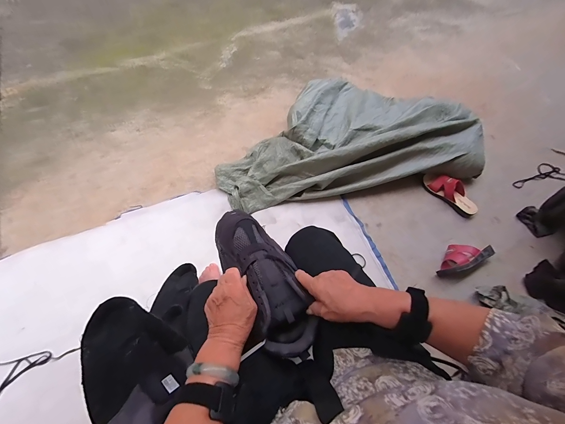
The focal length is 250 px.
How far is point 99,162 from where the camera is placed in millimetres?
1110

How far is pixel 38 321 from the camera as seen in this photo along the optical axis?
807 mm

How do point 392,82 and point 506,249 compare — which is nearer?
point 506,249

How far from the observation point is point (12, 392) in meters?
0.705

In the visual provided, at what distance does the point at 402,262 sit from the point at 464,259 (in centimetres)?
19.5

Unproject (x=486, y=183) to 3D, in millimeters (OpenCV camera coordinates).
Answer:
(895, -127, 1122)

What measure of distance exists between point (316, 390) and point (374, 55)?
6.160ft

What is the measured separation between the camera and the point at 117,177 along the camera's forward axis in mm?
1079

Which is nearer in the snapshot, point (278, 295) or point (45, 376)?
point (278, 295)

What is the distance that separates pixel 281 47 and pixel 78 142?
122.6 cm

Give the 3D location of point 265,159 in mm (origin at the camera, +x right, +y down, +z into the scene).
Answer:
(-68, -212, 1028)

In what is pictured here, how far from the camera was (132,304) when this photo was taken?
0.438 meters

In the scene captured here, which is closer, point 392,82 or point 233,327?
point 233,327

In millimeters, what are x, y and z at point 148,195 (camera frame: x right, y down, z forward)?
(-536, -67, 1022)

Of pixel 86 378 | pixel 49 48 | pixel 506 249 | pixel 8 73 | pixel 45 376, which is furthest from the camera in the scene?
pixel 49 48

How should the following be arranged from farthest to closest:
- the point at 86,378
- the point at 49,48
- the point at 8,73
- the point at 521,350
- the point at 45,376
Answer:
the point at 49,48
the point at 8,73
the point at 45,376
the point at 86,378
the point at 521,350

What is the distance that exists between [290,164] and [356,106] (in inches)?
17.46

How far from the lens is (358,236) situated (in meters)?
0.968

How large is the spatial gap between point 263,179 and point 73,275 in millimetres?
717

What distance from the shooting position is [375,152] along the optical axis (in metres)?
0.965

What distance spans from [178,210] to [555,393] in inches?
40.57

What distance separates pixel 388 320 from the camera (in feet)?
1.070

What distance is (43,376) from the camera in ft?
2.395
